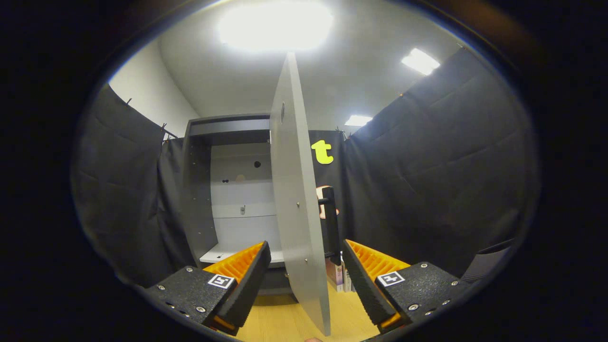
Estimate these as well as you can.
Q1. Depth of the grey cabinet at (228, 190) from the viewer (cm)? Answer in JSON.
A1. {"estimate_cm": 22.3}

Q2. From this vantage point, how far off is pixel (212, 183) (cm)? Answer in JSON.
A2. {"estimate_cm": 21.9}

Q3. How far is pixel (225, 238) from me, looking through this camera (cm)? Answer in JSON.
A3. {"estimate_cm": 20.7}

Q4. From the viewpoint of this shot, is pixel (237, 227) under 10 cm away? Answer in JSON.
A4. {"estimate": false}

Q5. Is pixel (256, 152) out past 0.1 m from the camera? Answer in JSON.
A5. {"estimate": true}

